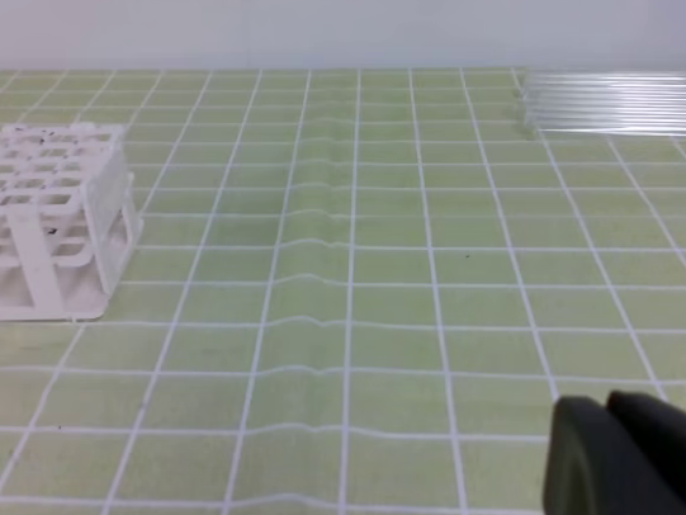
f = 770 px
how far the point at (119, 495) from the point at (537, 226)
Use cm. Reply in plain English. Straight-line distance, the point at (119, 495) to the point at (537, 226): 29.9 centimetres.
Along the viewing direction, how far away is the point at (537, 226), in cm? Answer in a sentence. Measured from the camera, the point at (537, 226) is 48.4 centimetres away.
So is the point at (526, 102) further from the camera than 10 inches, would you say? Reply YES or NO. YES
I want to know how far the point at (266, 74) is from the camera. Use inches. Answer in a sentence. The range from the camera to the point at (266, 74) is 29.1 inches.
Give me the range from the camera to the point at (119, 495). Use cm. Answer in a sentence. The point at (119, 495) has a depth from the camera of 30.2 centimetres.
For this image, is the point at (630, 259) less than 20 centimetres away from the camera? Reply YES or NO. NO
